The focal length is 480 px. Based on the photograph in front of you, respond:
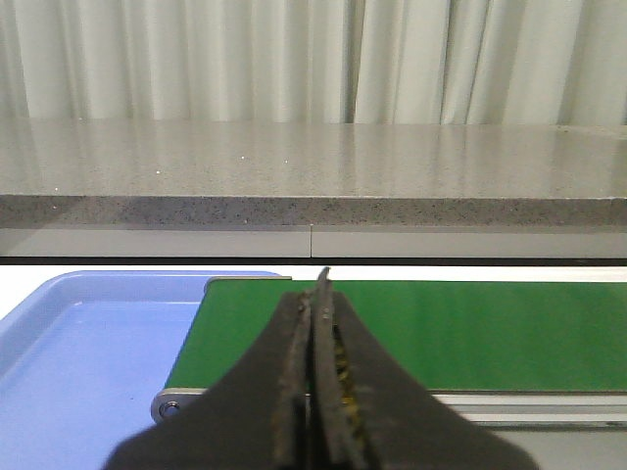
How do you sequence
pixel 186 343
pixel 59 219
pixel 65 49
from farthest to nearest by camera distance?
pixel 65 49 → pixel 59 219 → pixel 186 343

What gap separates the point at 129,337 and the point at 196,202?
0.619 feet

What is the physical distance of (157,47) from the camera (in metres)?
1.068

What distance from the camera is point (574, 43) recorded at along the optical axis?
1093 millimetres

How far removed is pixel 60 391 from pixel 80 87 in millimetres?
874

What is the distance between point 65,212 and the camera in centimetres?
59.7

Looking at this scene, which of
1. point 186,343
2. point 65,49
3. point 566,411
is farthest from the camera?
point 65,49

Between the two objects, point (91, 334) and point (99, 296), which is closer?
point (91, 334)

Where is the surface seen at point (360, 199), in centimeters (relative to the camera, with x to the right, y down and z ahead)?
(5.7, -1.8, 60.1)

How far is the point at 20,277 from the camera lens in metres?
0.585

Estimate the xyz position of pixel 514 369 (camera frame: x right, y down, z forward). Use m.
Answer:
(0.136, 0.106, 0.329)

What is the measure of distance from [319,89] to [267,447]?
110.9cm

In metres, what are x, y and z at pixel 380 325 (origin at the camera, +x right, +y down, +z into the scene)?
(0.052, 0.089, 0.379)

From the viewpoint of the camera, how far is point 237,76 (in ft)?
3.622

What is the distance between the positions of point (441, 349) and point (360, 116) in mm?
859

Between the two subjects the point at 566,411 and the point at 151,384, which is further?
the point at 151,384

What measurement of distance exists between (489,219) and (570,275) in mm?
116

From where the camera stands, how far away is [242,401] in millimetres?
69

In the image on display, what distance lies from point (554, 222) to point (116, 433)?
545mm

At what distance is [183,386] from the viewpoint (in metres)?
0.308

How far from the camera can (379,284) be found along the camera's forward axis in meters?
0.441

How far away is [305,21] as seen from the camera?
106.5cm
